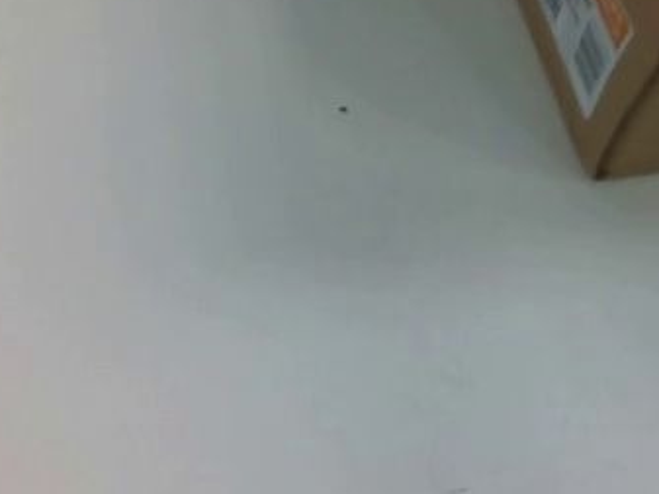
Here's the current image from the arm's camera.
Pixel [482, 491] appears at a camera distance of 36cm.
Along the camera's viewing axis, pixel [284, 79] is 43cm out.
From where the picture was taken, pixel [439, 483] is about 36cm away.
The actual distance between pixel [603, 204] and pixel [284, 79] is close to 12cm.
Between pixel [42, 418] and pixel [454, 77], the object deeper in the scene is pixel [454, 77].
Along the camera's viewing axis, pixel [603, 204] is 42cm out.
The z-distance from the camera to pixel [511, 301] is 40cm.
